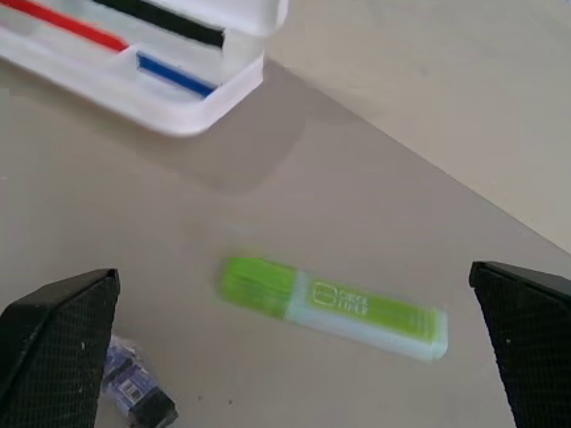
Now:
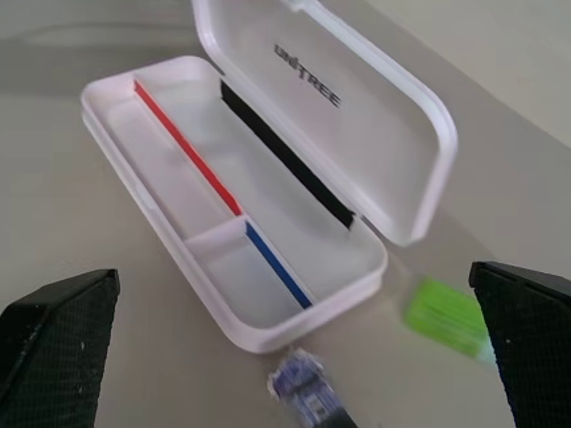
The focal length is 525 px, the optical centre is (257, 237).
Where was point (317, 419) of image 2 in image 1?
[133, 402]
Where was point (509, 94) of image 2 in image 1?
[307, 69]
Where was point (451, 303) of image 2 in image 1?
[257, 271]
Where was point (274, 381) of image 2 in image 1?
hidden
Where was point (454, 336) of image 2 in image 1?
[262, 301]
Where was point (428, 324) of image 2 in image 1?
[238, 293]
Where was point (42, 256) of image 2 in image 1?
out of view
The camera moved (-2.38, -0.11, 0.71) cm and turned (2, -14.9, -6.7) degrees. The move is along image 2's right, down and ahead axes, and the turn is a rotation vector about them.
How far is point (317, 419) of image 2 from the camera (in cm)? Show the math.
Same point in image 1: (133, 402)
Lens distortion: small
Corrected for the turn = (133, 402) rotated by (-2, 14.9, 6.7) degrees = (252, 409)
Shift in x = 252 - 317 = -65 px
Pixels from centre = 252 - 257 = -5 px
Depth = (focal length · move right - pixels from centre · move ahead) / shift = (525 · (-2.38) - (-5) · 0.71) / (-65) = (-1249.5 - (-3.55)) / (-65) = -1245.95 / (-65) = 19.2 cm
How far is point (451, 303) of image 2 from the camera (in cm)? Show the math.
Same point in image 1: (257, 271)
Lens distortion: small
Corrected for the turn = (257, 271) rotated by (-2, 14.9, 6.7) degrees = (391, 299)
Shift in x = 391 - 451 = -60 px
Pixels from centre = 391 - 257 = 134 px
Depth = (focal length · move right - pixels from centre · move ahead) / shift = (525 · (-2.38) - 134 · 0.71) / (-60) = (-1249.5 - 95.14) / (-60) = -1344.64 / (-60) = 22.4 cm
